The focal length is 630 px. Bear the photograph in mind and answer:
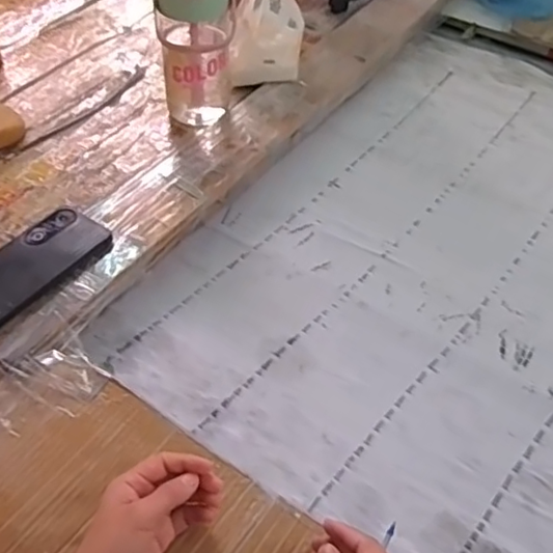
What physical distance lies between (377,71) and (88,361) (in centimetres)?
63.9

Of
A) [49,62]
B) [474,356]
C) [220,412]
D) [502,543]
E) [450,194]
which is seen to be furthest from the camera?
[49,62]

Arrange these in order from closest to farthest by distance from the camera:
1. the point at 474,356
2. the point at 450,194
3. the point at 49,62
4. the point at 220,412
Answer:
the point at 220,412
the point at 474,356
the point at 450,194
the point at 49,62

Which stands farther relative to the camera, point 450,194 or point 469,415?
point 450,194

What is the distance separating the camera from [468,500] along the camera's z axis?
1.771 ft

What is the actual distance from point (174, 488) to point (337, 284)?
33.0 cm

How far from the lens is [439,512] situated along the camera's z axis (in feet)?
1.742

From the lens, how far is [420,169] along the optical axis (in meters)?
0.844

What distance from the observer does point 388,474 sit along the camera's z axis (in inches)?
21.72

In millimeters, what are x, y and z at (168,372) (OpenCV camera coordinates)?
(-108, 96, 616)

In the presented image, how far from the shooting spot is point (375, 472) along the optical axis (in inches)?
21.76

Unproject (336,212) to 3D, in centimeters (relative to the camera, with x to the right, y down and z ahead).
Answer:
(7.4, -8.0, 79.0)

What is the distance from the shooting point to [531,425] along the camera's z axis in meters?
0.593

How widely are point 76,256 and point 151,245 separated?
8.1cm

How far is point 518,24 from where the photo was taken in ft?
3.422

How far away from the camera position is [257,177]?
0.820 m

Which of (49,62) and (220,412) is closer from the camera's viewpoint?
(220,412)

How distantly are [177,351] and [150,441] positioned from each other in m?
0.130

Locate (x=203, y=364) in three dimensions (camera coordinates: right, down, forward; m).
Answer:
(-0.073, 0.089, 0.625)

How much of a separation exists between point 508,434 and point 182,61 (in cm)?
54.6

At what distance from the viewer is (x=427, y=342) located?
65.5 centimetres

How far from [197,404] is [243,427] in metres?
0.051

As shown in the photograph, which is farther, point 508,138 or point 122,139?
point 508,138
